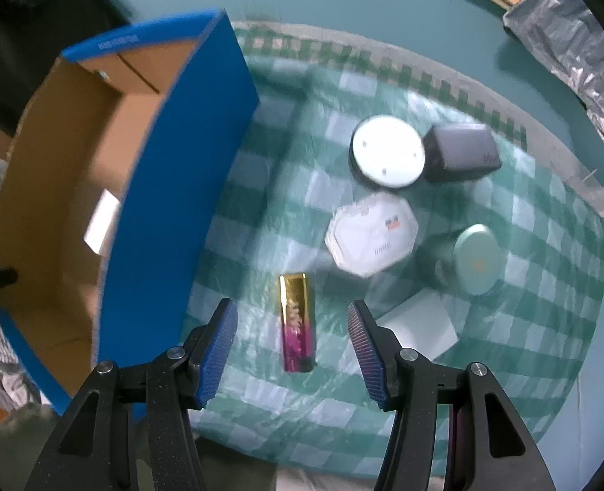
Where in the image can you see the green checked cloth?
(506, 346)

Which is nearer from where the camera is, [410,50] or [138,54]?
[138,54]

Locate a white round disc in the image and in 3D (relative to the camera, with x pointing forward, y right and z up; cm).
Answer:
[388, 150], at (16.9, 6.4, 7.0)

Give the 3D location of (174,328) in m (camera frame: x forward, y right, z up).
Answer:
(0.182, -0.106, -0.069)

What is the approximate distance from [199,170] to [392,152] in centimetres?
13.8

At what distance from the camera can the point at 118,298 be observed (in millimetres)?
104

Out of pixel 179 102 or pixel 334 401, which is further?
pixel 334 401

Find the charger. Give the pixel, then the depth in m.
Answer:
(100,221), 0.158 m

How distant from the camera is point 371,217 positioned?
0.175m

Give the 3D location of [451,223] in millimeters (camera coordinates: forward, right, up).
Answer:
(191, 130, 19)

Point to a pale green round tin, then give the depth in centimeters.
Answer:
(476, 260), 12.9 centimeters

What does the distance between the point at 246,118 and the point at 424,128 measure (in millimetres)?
162

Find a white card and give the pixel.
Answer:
(421, 331)

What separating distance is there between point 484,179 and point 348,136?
0.140 metres

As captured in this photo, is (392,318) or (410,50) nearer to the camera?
(392,318)

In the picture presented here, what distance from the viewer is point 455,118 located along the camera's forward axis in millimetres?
193

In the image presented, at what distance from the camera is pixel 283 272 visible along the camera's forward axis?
19.8 centimetres

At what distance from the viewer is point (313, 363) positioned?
18.9 cm

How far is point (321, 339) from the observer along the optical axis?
0.193 m

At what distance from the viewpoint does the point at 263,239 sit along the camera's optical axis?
0.656 feet

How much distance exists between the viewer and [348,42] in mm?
521

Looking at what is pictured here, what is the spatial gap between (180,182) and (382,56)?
0.684 m

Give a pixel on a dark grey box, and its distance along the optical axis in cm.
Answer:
(461, 154), 15.6 cm
